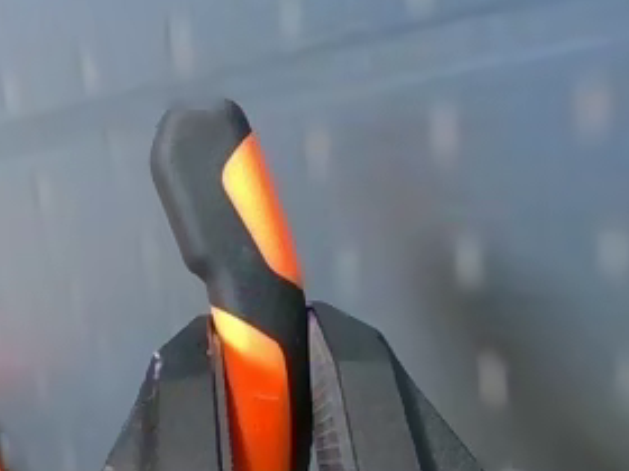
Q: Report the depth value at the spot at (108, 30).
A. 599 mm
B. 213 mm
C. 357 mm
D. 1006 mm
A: B. 213 mm
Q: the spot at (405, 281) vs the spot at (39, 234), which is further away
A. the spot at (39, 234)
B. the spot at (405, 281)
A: A. the spot at (39, 234)
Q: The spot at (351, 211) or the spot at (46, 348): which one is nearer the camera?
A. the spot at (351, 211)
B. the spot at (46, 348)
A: A. the spot at (351, 211)
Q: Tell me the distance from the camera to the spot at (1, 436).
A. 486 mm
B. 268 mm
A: B. 268 mm
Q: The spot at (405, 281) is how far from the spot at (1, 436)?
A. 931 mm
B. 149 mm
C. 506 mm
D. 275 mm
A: B. 149 mm
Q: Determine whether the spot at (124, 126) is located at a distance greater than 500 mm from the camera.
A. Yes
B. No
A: B. No
